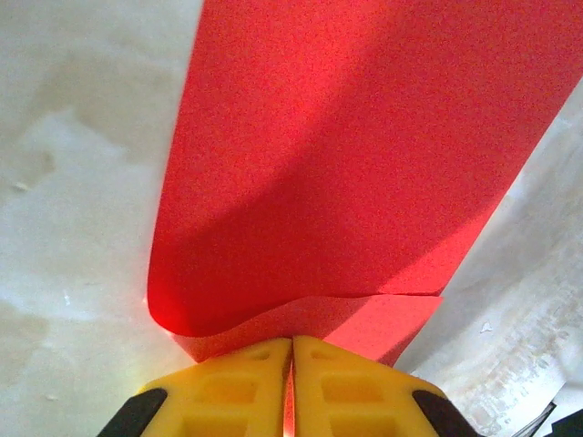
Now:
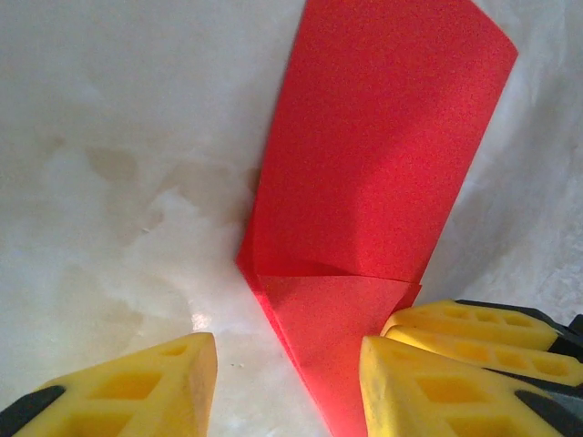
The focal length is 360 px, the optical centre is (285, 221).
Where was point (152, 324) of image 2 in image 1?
[67, 331]
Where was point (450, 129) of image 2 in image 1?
[549, 31]
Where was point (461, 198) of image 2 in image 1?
[539, 140]
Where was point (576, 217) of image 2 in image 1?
out of view
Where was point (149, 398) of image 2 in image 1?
on the gripper
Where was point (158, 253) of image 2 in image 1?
[56, 226]
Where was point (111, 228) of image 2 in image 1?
out of view
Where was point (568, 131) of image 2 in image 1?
out of view
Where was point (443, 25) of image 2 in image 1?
out of view
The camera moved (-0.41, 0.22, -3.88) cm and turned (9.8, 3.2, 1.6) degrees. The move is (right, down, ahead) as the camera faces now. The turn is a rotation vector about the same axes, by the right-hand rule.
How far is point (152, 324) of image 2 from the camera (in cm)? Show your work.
Match in image 1: (67, 331)
Lens distortion: small
Without the rotation = (67, 331) rotated by (-9.8, -3.2, -1.6) degrees = (25, 416)
Disparity in x = 25 - 152 = -127 px
Pixels from centre = 25 - 285 = -260 px
Depth = (focal length * move right - pixels from centre * move ahead) / disparity = (360 * (-0.41) - (-260) * (-3.88)) / (-127) = (-147.6 - 1008.8) / (-127) = -1156.4 / (-127) = 9.1 cm
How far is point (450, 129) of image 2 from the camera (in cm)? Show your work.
Match in image 1: (549, 31)
Lens distortion: small
Without the rotation = (549, 31) rotated by (-9.8, -3.2, -1.6) degrees = (498, 103)
Disparity in x = 498 - 450 = 48 px
Pixels from centre = 498 - 285 = 213 px
Depth = (focal length * move right - pixels from centre * move ahead) / disparity = (360 * (-0.41) - 213 * (-3.88)) / 48 = (-147.6 - (-826.44)) / 48 = 678.84 / 48 = 14.1 cm
